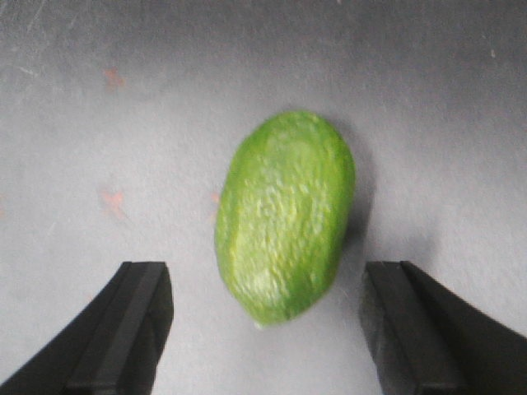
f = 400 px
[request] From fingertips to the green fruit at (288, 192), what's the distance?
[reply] Estimated at 3.2 centimeters.
